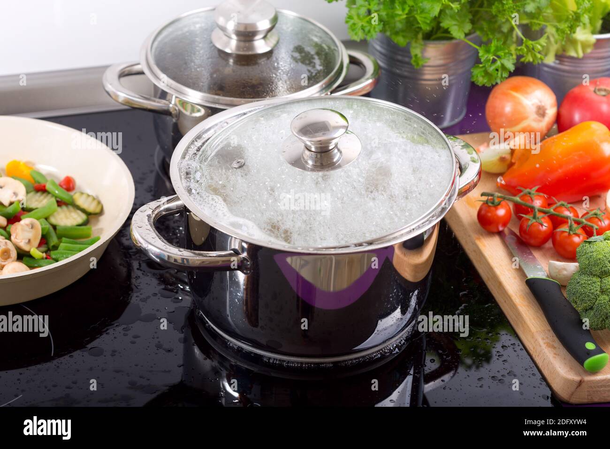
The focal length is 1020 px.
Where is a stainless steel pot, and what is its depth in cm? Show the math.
Location: (299, 274)
Edges: (150, 257), (475, 184)
Apparent size = √((475 - 150)² + (257 - 184)²) = 333 px
Actual size ≈ 24.1 cm
Distance from the camera = focal length · actual size / apparent size = 1020 · 24.1 / 333 = 73.8 cm
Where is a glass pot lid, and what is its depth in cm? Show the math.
Location: (316, 174)
Edges: (172, 171), (458, 174)
Apparent size = √((458 - 172)² + (174 - 171)²) = 286 px
Actual size ≈ 20.7 cm
Distance from the camera = focal length · actual size / apparent size = 1020 · 20.7 / 286 = 73.8 cm
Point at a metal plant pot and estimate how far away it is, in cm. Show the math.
Location: (428, 79)
Edges: (369, 52), (469, 87)
Apparent size = √((469 - 369)² + (87 - 52)²) = 106 px
Actual size ≈ 10.4 cm
Distance from the camera = focal length · actual size / apparent size = 1020 · 10.4 / 106 = 100.1 cm
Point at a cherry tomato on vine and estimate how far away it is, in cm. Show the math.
Location: (494, 216)
Edges: (477, 219), (512, 214)
Apparent size = √((512 - 477)² + (219 - 214)²) = 35 px
Actual size ≈ 3.0 cm
Distance from the camera = focal length · actual size / apparent size = 1020 · 3.0 / 35 = 87.4 cm
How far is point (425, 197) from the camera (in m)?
0.73
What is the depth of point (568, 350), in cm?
77.9
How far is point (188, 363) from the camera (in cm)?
79.1
